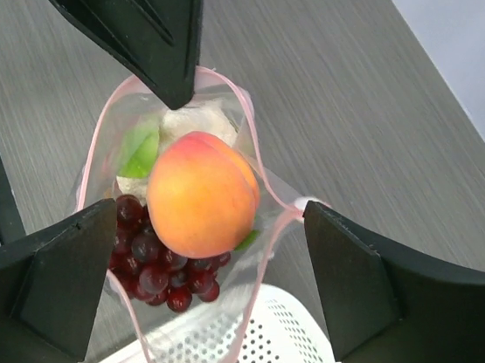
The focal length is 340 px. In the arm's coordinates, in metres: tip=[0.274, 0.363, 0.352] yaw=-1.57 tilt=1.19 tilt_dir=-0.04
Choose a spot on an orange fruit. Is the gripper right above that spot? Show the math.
Orange fruit: pixel (201, 193)
Where the gripper would land: (200, 224)
Offset right in the image ≈ 0.000 m
Offset up in the image ≈ 0.017 m
Image right, in the arm's axes = (cos(yaw), sin(yaw)) = (cos(-1.57), sin(-1.57)) = (0.001, -1.000)
Image up, in the arm's axes = (-sin(yaw), cos(yaw)) = (1.000, 0.001)
Move = offset right × image right + offset up × image up = 0.000 × (0.001, -1.000) + 0.017 × (1.000, 0.001) = (0.017, 0.000) m
Target = tip + move = (0.274, 0.363) + (0.017, 0.000) = (0.291, 0.363) m
Distance to move = √(0.017² + 0.000²) = 0.017 m
Lined up (within 0.02 m)? 0.017 < 0.02, so yes
